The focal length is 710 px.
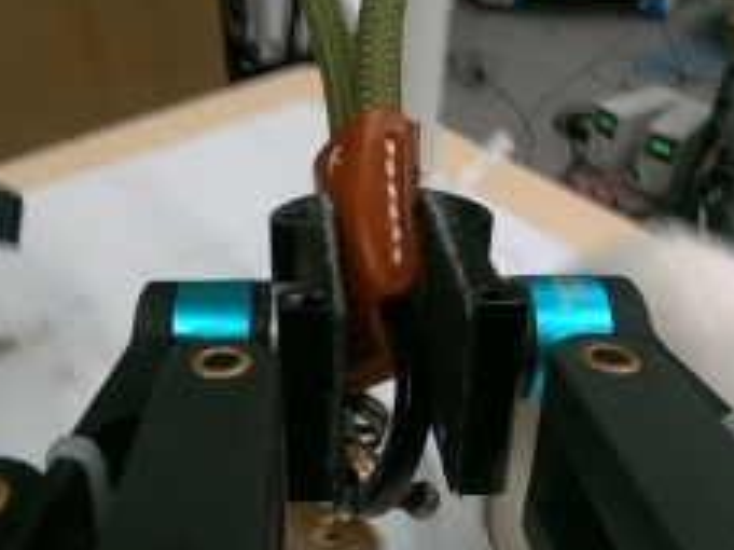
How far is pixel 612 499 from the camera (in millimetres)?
63

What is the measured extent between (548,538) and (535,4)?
2.94 meters

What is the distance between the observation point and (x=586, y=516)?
3.09 inches

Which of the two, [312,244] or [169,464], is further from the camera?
[312,244]

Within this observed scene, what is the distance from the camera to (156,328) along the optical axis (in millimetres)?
86

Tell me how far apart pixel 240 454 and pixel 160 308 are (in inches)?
1.31

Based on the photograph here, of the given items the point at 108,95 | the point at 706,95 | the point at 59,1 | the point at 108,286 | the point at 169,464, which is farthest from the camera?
the point at 706,95

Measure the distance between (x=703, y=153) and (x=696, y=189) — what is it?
0.07 meters

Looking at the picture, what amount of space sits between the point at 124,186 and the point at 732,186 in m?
1.34

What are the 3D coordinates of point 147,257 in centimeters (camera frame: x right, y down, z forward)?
(-12.9, -1.0, 40.3)

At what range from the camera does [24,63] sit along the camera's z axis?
4.820 ft

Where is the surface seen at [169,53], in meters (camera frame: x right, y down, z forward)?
(-0.462, -0.516, 1.622)

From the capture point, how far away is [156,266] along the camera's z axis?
39.6 cm

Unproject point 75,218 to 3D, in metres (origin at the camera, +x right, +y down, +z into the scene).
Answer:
(-0.185, -0.036, 0.436)

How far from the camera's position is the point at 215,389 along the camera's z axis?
2.70 inches

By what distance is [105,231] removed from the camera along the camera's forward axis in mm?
425

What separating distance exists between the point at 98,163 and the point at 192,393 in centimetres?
46.6

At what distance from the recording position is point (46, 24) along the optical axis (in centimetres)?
145.2

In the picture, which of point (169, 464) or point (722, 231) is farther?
point (722, 231)

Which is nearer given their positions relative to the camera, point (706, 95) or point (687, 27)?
point (706, 95)

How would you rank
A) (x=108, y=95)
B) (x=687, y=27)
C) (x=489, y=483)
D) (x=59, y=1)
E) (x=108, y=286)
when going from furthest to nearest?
(x=687, y=27) > (x=108, y=95) > (x=59, y=1) > (x=108, y=286) > (x=489, y=483)

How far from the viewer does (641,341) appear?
3.15 inches

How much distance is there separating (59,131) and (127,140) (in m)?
1.22
